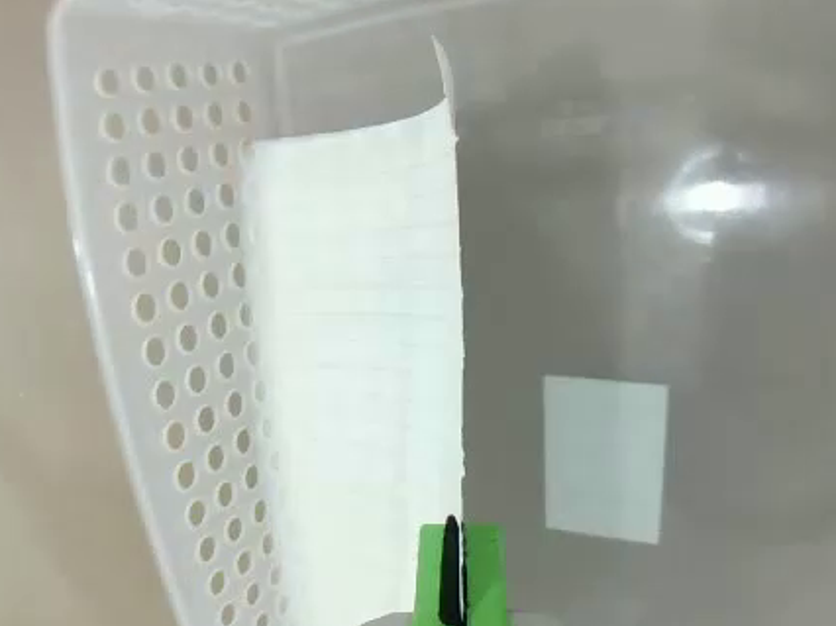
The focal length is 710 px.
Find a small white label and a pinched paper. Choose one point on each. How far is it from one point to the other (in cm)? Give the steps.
Small white label: pixel (607, 456), depth ~ 20.0 cm
Pinched paper: pixel (362, 397), depth ~ 21.0 cm
Difference across the image ~ 7.3 cm
Depth difference = 21.0 - 20.0 = 1.0 cm
Total distance = sqrt(difference across the image**2 + depth difference**2) = sqrt(7.3**2 + 1.0**2) = 7.4 cm
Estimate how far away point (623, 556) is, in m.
0.209
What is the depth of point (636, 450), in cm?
19.6
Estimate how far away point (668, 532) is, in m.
0.201
